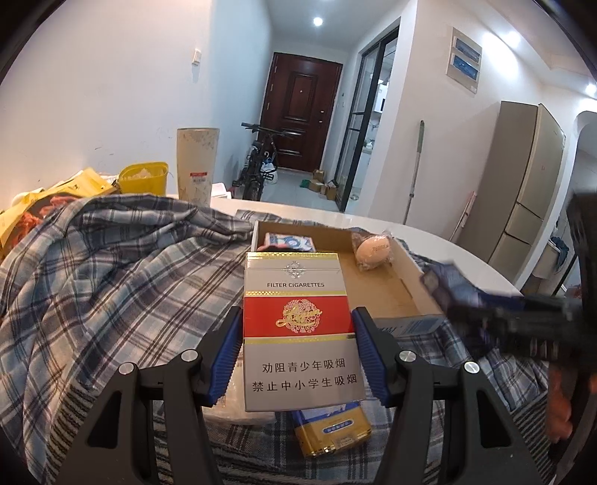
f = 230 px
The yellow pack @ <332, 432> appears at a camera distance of 128 mm.
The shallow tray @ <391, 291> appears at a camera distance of 318 mm.
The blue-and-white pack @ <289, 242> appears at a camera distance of 330 mm.
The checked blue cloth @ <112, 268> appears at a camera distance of 221 mm.
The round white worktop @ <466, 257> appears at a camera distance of 521 mm.
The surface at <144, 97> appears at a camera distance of 590 mm.
